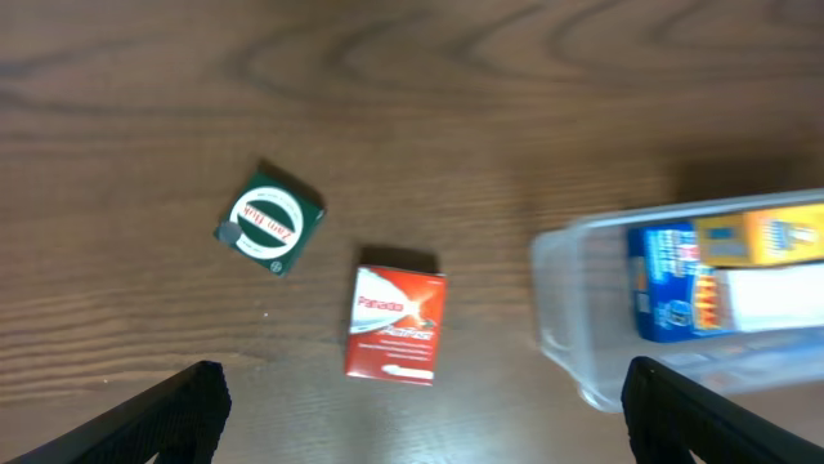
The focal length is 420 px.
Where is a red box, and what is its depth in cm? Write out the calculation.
Pixel: (399, 298)
Opposite edges: (388, 379), (402, 271)
Span in pixels = sqrt((402 - 388)^2 + (379 - 271)^2) = 109 px
True span ≈ 8.8 cm
Depth = focal length * true span / span in pixels = 420 * 8.8 / 109 = 33.9 cm
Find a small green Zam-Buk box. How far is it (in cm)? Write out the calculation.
Pixel: (271, 223)
Opposite edges: (235, 201), (305, 244)
Span in pixels = sqrt((305 - 235)^2 + (244 - 201)^2) = 82 px
True span ≈ 6.6 cm
Depth = focal length * true span / span in pixels = 420 * 6.6 / 82 = 33.8 cm
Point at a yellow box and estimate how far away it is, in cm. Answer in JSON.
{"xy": [765, 237], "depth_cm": 31.5}
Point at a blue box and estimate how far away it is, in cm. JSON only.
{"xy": [674, 281], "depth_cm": 36.2}
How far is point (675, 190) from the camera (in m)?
0.401
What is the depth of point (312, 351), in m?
0.358
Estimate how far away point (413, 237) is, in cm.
37.2
